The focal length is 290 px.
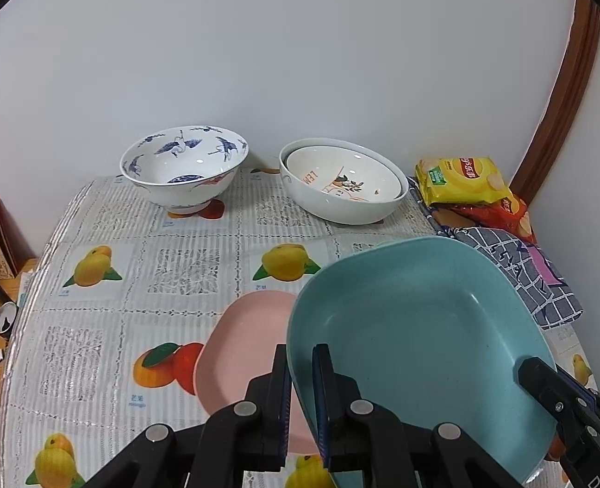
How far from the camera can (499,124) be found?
1.621 ft

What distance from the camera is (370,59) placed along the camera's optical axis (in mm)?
399

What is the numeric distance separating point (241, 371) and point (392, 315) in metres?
0.16

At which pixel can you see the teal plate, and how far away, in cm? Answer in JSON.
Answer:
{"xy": [421, 330], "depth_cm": 14.3}

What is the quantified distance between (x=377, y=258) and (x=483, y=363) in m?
0.09

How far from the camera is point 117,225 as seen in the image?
349mm

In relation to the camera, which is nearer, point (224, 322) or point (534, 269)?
point (224, 322)

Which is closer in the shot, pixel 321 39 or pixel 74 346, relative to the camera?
pixel 74 346

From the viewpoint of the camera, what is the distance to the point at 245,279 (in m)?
0.31

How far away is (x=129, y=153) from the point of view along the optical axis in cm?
34.8

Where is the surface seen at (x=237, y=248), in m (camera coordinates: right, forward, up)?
(-0.077, 0.351, -0.005)

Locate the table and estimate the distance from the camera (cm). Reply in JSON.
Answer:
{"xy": [120, 283], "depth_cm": 28.2}

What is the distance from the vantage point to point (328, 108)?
45.5 cm

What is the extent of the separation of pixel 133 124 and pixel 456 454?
544 millimetres

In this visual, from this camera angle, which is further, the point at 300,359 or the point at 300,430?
the point at 300,430

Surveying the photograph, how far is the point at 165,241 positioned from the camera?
1.119 ft

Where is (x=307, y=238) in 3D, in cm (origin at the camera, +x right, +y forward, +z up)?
(1.0, 38.2, 0.7)

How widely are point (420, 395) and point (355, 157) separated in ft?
1.41

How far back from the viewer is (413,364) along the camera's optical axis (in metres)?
0.13
